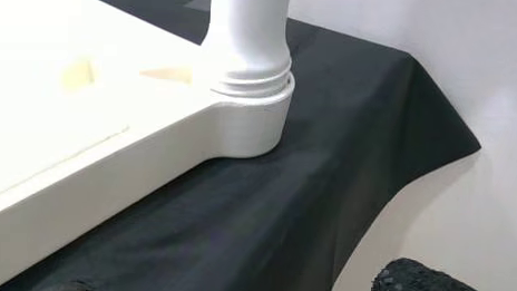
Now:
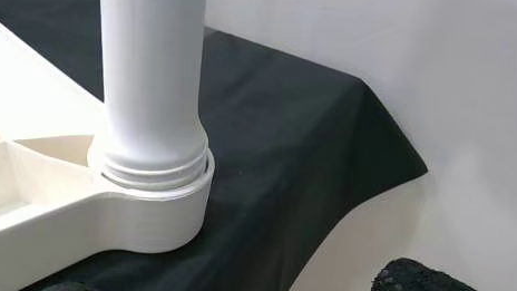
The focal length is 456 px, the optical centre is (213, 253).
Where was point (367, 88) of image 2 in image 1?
[416, 63]
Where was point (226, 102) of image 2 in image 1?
hidden
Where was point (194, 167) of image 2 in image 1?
moved
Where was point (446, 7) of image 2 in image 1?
out of view
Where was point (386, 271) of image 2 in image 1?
on the gripper
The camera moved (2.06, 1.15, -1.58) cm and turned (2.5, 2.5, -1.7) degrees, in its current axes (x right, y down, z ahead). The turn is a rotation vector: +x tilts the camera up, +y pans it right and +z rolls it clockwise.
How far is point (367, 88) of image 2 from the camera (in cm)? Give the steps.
In image 1: (416, 63)
Lens distortion: small
Without the rotation = (416, 63) rotated by (-2.5, -2.5, 1.7) degrees = (395, 95)
Parallax in x = 395 - 367 = 28 px
Pixels from centre = 395 - 213 = 182 px
Depth = (focal length × move right - pixels from centre × move ahead) / parallax = (456 × 2.06 - 182 × (-1.58)) / 28 = (939.36 - (-287.56)) / 28 = 1226.92 / 28 = 43.8 cm
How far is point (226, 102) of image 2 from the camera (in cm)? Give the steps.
In image 1: hidden, so can't triangulate
Depth ≈ 38.9 cm
